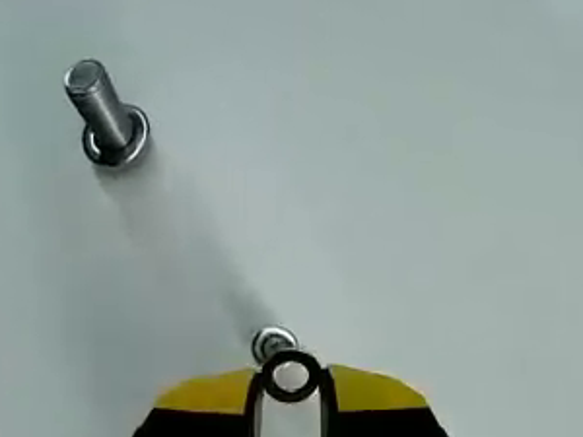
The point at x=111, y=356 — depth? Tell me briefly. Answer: It's about 17.7 cm away.
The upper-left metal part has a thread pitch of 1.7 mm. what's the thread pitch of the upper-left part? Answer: Its thread pitch is 1.7 mm.
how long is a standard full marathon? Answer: about 42.2 km
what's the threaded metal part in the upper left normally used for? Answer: fastening parts together
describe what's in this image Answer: A metal bolt stands on its head on a pale, plain surface, with a smaller shiny metal part near a black ring at the yellow-and-black gripper.
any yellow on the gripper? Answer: yes, on both sides
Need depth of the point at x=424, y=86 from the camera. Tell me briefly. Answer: 23.7 cm, roughly.
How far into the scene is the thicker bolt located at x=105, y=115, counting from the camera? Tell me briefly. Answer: Somewhere near 16.4 cm.
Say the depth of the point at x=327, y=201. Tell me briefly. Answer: Around 20.9 cm.
